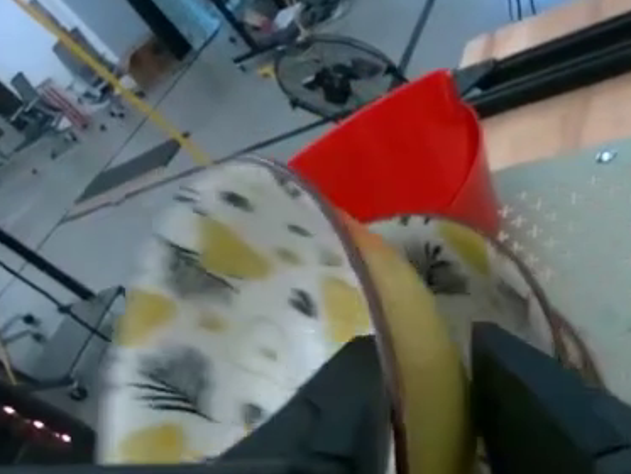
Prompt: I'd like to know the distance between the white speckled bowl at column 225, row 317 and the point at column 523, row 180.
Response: 16.6 cm

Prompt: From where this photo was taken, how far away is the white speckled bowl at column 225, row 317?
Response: 15.5 cm

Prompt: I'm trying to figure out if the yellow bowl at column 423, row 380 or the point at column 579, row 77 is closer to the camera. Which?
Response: the yellow bowl at column 423, row 380

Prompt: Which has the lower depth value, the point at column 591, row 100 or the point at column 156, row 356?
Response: the point at column 156, row 356

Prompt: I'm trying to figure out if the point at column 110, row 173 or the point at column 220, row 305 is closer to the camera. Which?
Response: the point at column 220, row 305

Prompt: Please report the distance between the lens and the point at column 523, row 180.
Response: 25.3 cm

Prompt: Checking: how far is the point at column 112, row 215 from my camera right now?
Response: 398.0 cm

